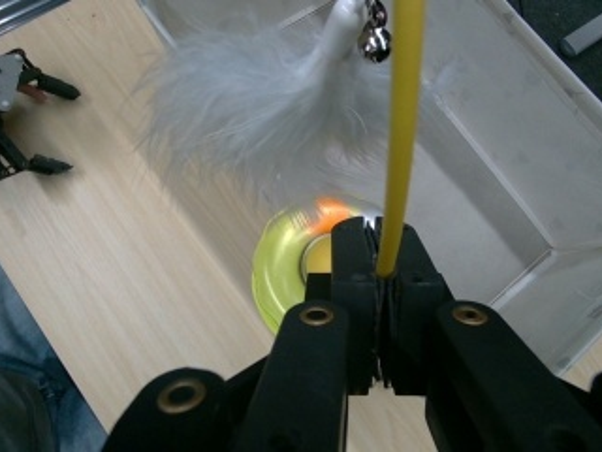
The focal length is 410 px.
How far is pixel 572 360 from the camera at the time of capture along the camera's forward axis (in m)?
0.286

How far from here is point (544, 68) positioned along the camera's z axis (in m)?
0.368

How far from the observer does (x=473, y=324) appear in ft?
0.230

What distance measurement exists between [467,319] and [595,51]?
1742mm

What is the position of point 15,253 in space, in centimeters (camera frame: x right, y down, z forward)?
(-32.4, 3.1, 49.3)

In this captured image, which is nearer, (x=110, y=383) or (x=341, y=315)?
(x=341, y=315)

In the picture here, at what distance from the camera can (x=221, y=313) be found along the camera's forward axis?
482mm

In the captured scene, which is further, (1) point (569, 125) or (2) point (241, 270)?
(2) point (241, 270)

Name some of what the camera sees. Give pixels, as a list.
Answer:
- small bell (375,36)
- wand (401,142)
- feather (247,104)

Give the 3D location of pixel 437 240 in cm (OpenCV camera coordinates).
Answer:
(17.0, 1.8, 49.7)

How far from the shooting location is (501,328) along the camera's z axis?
68 millimetres

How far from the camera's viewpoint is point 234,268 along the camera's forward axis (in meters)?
0.492

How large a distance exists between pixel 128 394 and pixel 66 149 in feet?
0.983

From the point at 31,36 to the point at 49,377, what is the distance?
430 millimetres

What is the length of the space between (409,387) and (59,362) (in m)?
0.567

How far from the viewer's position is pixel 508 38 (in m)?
0.384

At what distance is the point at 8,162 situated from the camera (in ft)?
1.532

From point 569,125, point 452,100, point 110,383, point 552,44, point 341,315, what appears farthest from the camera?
point 552,44
